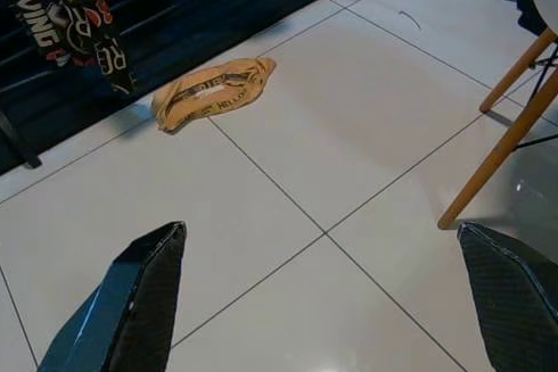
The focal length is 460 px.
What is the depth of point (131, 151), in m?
1.137
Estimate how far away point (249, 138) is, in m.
1.129
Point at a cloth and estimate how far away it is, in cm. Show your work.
Position in the image: (227, 87)
Opposite edges: (154, 113), (275, 68)
Size in pixels = √((275 - 154)² + (113 - 68)²) = 129 px
True size ≈ 34.7 cm
Distance = focal length · true size / size in pixels = 460 · 34.7 / 129 = 123.7 cm
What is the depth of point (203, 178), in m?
1.065
